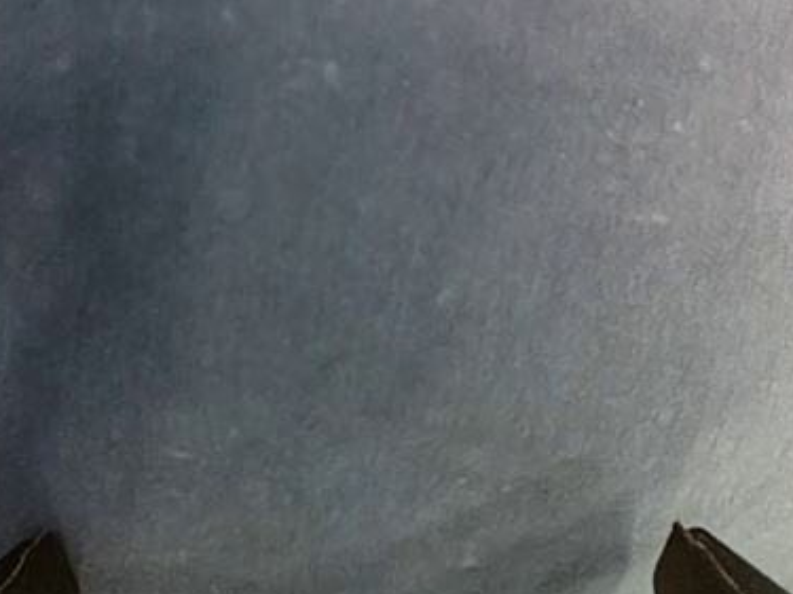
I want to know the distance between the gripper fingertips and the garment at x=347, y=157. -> 0.060m
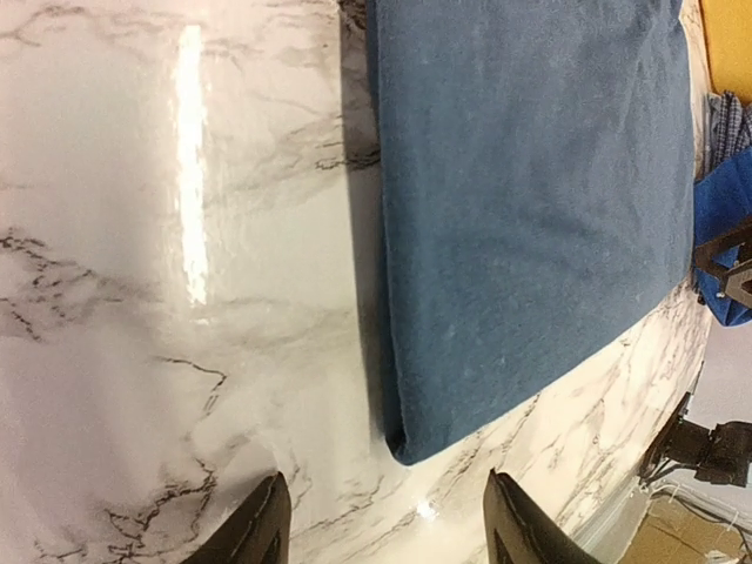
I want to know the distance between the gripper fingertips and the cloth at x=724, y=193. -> 0.391m
